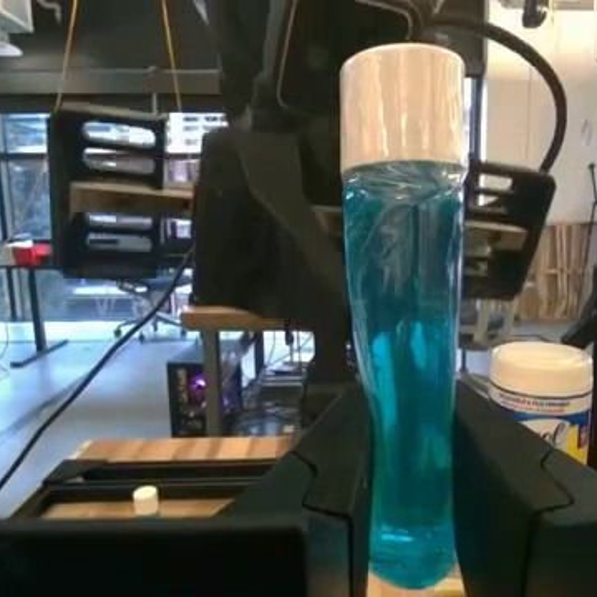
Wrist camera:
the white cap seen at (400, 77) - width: 21 millimeters.
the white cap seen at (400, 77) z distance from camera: 90 millimeters.
